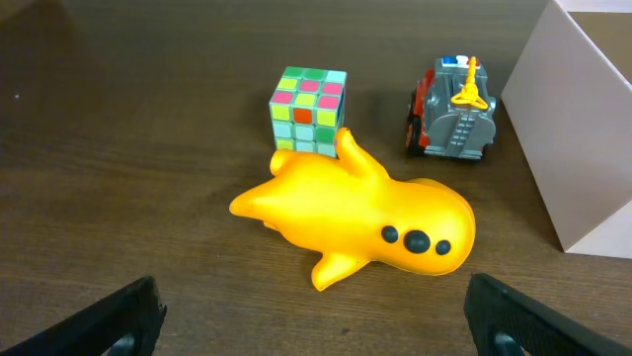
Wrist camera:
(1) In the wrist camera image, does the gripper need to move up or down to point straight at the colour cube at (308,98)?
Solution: Up.
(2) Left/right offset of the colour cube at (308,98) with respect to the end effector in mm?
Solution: 7 mm to the left.
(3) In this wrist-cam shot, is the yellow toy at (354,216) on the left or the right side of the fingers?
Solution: Right.
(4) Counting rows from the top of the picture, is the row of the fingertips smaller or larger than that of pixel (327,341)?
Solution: Smaller.
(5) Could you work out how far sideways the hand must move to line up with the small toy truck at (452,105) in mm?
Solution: 97 mm to the right.
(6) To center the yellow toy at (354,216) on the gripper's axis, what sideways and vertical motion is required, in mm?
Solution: 22 mm to the right and 30 mm down.
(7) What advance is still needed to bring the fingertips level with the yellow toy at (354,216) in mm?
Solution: 89 mm.
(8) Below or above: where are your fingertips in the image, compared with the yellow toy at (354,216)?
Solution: Below.
